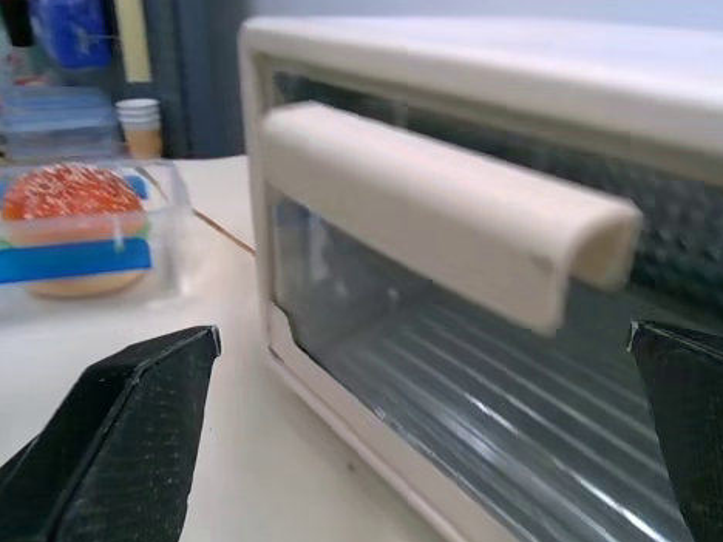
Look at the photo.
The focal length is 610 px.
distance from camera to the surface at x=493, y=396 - 283 mm
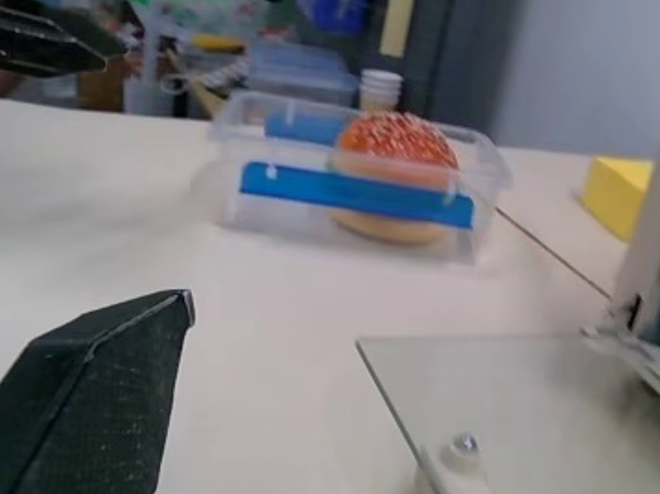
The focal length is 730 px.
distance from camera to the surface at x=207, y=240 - 472 mm
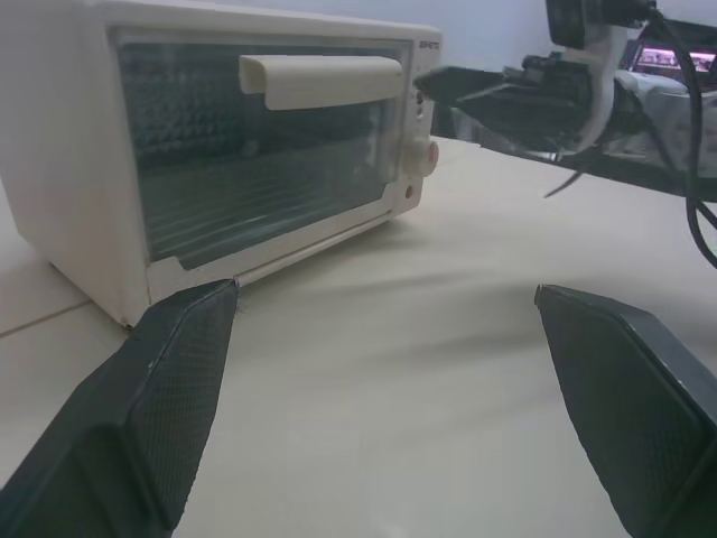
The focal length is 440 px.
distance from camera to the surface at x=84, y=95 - 188 mm
